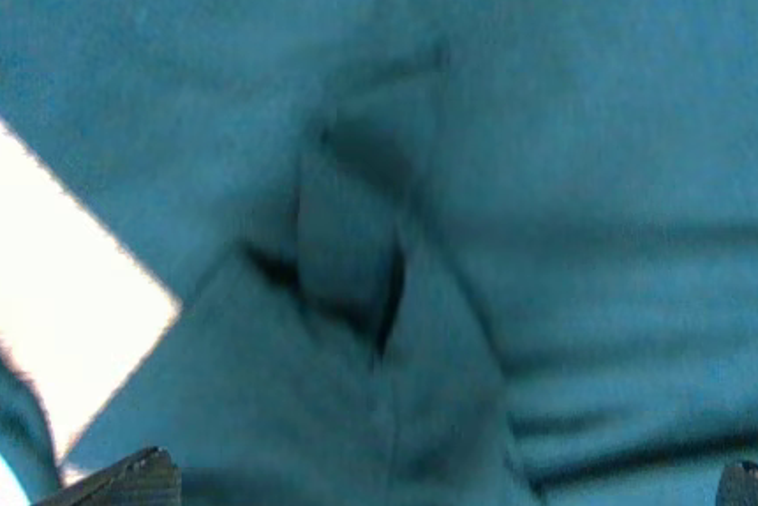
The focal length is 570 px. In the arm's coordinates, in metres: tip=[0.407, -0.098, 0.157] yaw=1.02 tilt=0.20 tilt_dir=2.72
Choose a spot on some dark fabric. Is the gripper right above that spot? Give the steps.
Dark fabric: at (564, 212)
Where the gripper would land: (459, 262)
Offset right in the picture ≈ 0.046 m
Offset up in the picture ≈ 0.023 m
Picture right, in the arm's axes = (cos(yaw), sin(yaw)) = (cos(1.02), sin(1.02)) = (0.523, 0.852)
Picture up, in the arm's axes = (-sin(yaw), cos(yaw)) = (-0.852, 0.523)
Move = offset right × picture right + offset up × picture up = 0.046 × (0.523, 0.852) + 0.023 × (-0.852, 0.523) = (0.004, 0.051) m
Goal = tip + move = (0.407, -0.098) + (0.004, 0.051) = (0.411, -0.047) m
Distance to move = √(0.004² + 0.051²) = 0.051 m
Lined up (within 0.02 m)? 0.051 ≥ 0.02, so no
